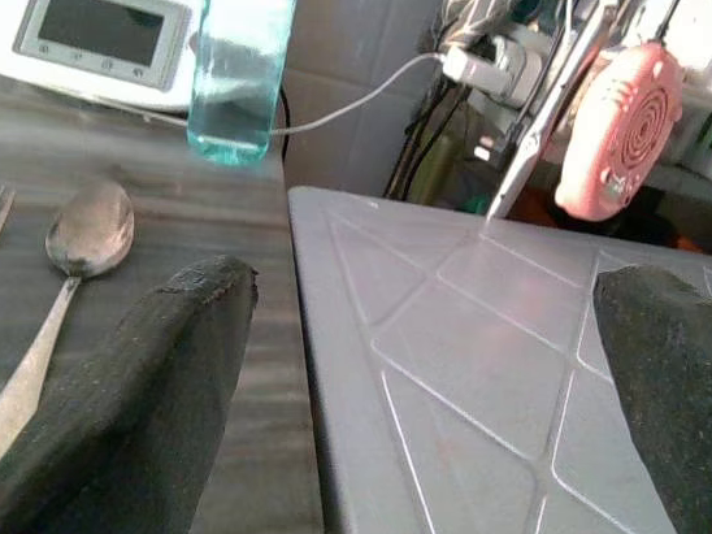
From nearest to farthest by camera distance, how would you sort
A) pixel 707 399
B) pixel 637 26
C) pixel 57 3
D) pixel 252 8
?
pixel 707 399
pixel 252 8
pixel 57 3
pixel 637 26

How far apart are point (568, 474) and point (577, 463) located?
11 millimetres

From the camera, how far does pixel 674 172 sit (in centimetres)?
51.9

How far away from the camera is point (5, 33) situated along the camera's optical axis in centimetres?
43.5

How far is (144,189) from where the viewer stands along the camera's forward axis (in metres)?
0.364

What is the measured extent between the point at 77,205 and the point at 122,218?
26 millimetres

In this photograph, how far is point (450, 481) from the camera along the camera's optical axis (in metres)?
0.219

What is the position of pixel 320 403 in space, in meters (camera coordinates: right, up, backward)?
(-0.016, -0.062, -0.241)

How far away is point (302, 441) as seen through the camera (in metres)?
0.219

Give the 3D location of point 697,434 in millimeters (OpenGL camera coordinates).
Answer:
(46, -22, -70)

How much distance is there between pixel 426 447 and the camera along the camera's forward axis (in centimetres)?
23.2

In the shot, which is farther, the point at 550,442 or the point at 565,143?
the point at 565,143

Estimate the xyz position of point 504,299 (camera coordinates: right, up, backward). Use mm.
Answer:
(104, -22, -368)

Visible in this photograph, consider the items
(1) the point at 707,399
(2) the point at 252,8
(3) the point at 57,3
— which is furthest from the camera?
(3) the point at 57,3

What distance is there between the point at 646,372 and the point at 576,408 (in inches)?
8.66

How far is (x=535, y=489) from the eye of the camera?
0.227m

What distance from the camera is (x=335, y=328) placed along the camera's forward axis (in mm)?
290

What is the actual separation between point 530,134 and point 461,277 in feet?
0.585

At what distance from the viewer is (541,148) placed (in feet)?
1.545

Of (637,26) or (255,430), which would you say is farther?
(637,26)

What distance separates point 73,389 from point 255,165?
40.4cm

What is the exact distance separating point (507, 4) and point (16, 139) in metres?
0.494

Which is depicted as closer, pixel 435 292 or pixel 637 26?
pixel 435 292
